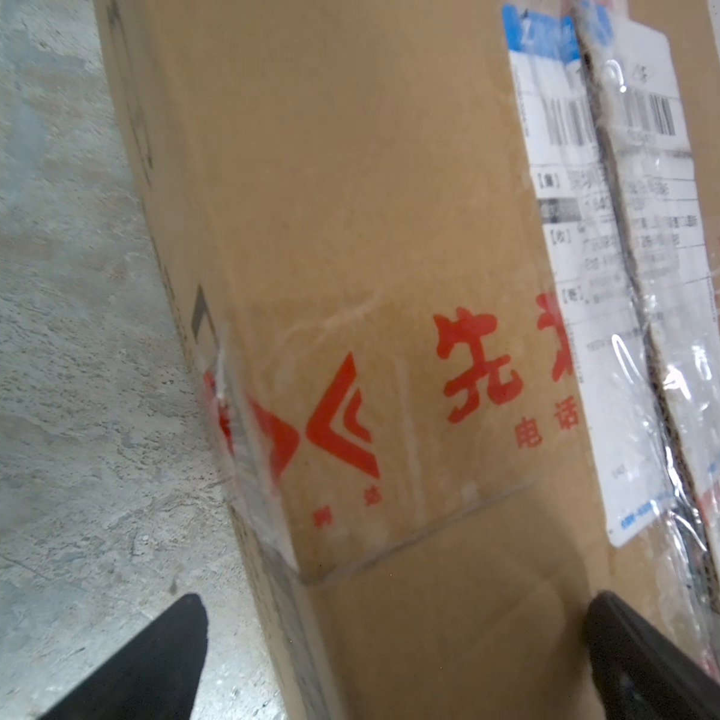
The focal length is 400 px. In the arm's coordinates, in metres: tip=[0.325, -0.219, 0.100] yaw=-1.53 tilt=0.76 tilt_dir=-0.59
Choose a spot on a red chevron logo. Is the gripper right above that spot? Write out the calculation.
Red chevron logo: at (336, 429)
Spot straight below the gripper: (390, 617)
Gap right in the picture ≈ -0.022 m
Gap up in the picture ≈ 0.040 m
Picture right, in the arm's axes = (cos(yaw), sin(yaw)) = (cos(-1.53), sin(-1.53)) = (0.041, -0.999)
Picture up, in the arm's axes = (-sin(yaw), cos(yaw)) = (0.999, 0.041)
Move = gap right · picture right + gap up · picture up = -0.022 · (0.041, -0.999) + 0.040 · (0.999, 0.041) = (0.039, 0.024) m
New position = tip + move = (0.325, -0.219) + (0.039, 0.024) = (0.364, -0.195) m
Length of the move = √(0.039² + 0.024²) = 0.046 m
Lined up (within 0.02 m)? 0.046 ≥ 0.02, so no
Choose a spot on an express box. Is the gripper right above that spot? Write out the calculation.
Express box: at (368, 218)
Spot straight below the gripper: (390, 617)
Gap right in the picture ≈ -0.018 m
Gap up in the picture ≈ 0.077 m
Picture right, in the arm's axes = (cos(yaw), sin(yaw)) = (cos(-1.53), sin(-1.53)) = (0.041, -0.999)
Picture up, in the arm's axes = (-sin(yaw), cos(yaw)) = (0.999, 0.041)
Move = gap right · picture right + gap up · picture up = -0.018 · (0.041, -0.999) + 0.077 · (0.999, 0.041) = (0.076, 0.021) m
New position = tip + move = (0.325, -0.219) + (0.076, 0.021) = (0.401, -0.198) m
Length of the move = √(0.076² + 0.021²) = 0.079 m
Lined up (within 0.02 m)? 0.079 ≥ 0.02, so no
